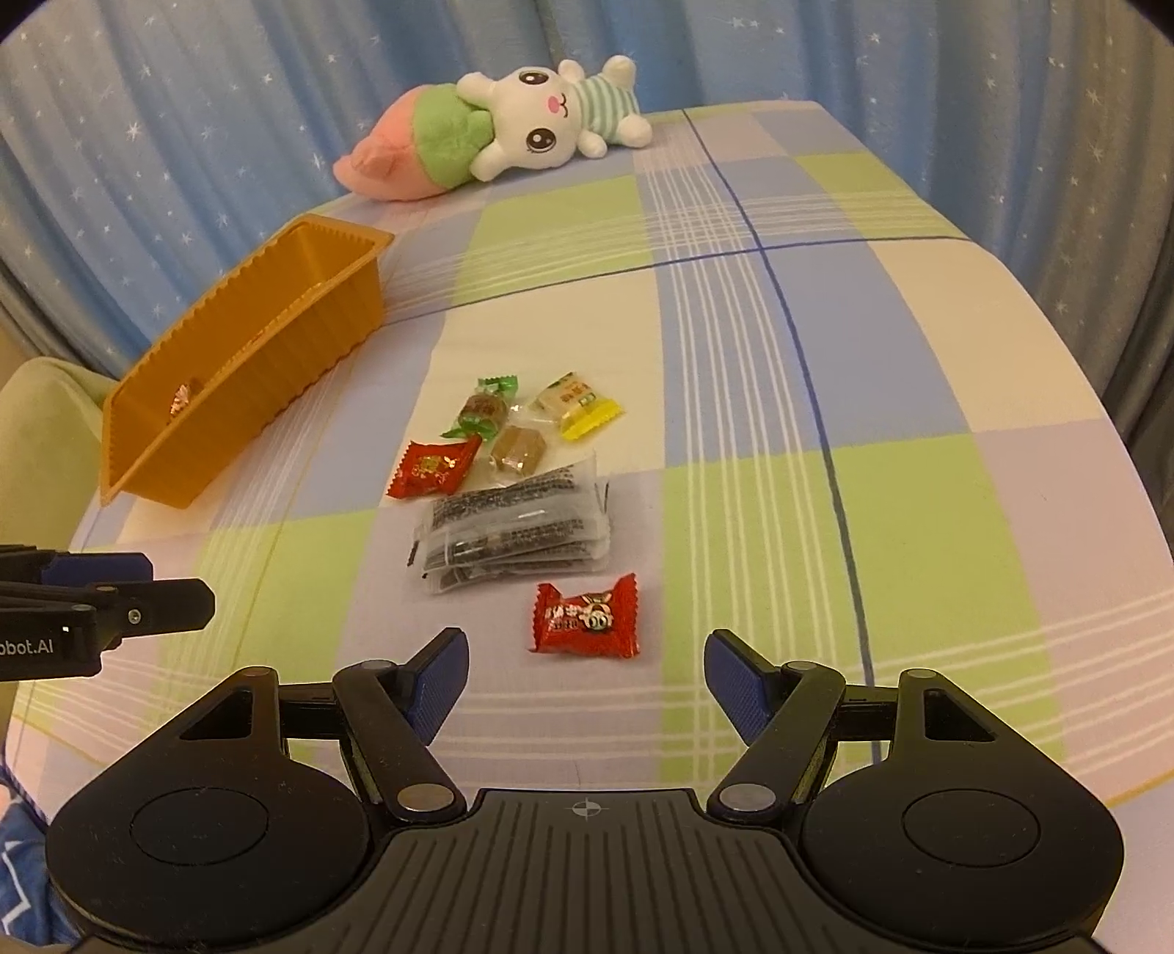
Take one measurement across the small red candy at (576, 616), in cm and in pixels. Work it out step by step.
Real size ≈ 3.7 cm
Edges: (533, 618), (636, 615)
Size in the image = √((636 − 533)² + (618 − 615)²) = 103 px
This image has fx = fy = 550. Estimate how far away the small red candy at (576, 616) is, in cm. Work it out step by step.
Distance = focal length × real size ÷ size in the image = 550 × 3.7 ÷ 103 = 19.8 cm
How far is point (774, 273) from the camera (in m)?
0.302
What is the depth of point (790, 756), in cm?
6.6
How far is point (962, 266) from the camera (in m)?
0.269
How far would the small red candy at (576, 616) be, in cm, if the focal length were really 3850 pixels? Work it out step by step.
Distance = focal length × real size ÷ size in the image = 3850 × 3.7 ÷ 103 = 138.3 cm
